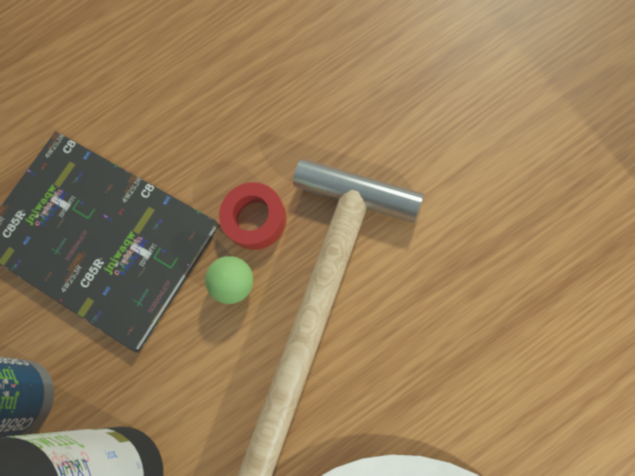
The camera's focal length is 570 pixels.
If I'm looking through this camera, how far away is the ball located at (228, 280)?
approx. 45.9 cm
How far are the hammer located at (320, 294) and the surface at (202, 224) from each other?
approx. 12.7 cm
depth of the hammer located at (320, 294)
approx. 46.1 cm
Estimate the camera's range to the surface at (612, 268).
approx. 46.4 cm
